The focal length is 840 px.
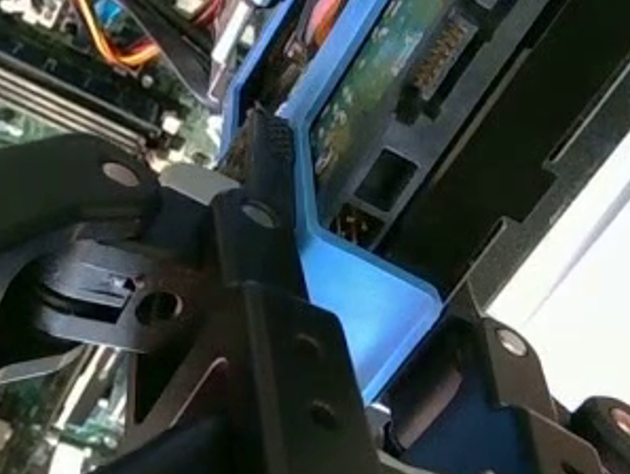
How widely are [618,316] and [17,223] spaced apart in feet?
1.427

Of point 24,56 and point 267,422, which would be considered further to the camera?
point 24,56

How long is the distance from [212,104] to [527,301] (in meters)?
0.239

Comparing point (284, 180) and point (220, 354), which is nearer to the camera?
point (220, 354)

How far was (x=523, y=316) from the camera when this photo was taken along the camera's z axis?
1.540 ft

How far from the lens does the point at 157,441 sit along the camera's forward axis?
78mm

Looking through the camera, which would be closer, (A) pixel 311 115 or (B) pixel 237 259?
(B) pixel 237 259

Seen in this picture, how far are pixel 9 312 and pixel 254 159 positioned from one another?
4.9 cm

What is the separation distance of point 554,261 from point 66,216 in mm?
392

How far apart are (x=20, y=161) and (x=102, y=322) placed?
22 millimetres

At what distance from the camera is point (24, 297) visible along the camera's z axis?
10.0 centimetres

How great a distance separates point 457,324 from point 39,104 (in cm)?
28.4

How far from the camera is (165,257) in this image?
105 millimetres

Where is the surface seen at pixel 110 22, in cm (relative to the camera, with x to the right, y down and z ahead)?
(-8.0, -8.3, 32.4)

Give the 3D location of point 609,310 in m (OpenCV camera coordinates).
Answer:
(0.163, 0.041, 0.471)

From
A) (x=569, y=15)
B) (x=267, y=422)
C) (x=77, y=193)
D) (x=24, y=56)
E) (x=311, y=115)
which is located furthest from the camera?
(x=24, y=56)

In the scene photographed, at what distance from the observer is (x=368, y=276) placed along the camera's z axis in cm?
12.5

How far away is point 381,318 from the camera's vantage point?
129 mm

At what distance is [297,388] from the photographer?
0.271 ft

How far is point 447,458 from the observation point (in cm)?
11.2

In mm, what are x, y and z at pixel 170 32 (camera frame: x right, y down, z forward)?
(-52, -73, 300)

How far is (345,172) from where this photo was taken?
0.440 ft

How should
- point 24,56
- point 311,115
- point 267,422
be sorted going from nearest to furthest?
1. point 267,422
2. point 311,115
3. point 24,56
